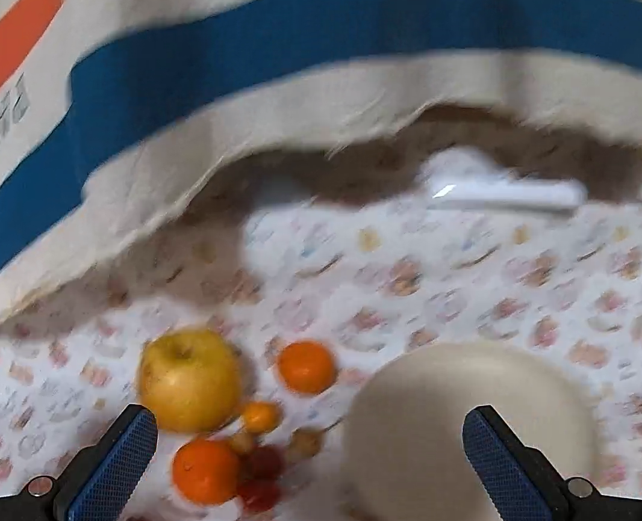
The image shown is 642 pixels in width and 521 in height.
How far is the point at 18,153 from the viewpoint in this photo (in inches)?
8.45

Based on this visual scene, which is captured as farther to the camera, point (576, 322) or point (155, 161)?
point (576, 322)

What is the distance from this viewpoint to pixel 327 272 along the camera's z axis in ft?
1.003

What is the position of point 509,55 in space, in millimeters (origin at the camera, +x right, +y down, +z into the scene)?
(144, -162, 227)

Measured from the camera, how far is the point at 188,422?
0.792 feet

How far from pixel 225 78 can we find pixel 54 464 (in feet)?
1.144

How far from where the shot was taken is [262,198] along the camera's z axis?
30.0cm

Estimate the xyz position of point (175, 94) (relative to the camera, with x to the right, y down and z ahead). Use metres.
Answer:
(-0.085, -0.101, 0.193)

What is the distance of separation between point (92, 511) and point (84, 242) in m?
0.227

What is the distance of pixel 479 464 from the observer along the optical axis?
8.5 centimetres

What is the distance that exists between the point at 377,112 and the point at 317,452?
0.763 ft

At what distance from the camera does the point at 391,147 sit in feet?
1.240

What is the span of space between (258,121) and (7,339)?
40.8 centimetres

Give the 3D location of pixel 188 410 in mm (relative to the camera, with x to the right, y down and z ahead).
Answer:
(-96, 107, 240)

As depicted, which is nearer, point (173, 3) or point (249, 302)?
point (173, 3)

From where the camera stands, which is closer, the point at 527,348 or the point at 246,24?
the point at 246,24

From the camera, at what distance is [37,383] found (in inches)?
13.20

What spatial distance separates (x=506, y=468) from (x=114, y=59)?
23.7cm

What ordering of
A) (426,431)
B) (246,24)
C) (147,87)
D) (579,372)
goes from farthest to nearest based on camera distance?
(579,372) > (426,431) > (246,24) > (147,87)

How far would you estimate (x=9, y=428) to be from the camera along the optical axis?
0.273m

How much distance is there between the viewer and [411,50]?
0.228m

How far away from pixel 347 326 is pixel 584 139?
0.320 meters

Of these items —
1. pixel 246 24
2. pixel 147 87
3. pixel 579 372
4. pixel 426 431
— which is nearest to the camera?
pixel 147 87
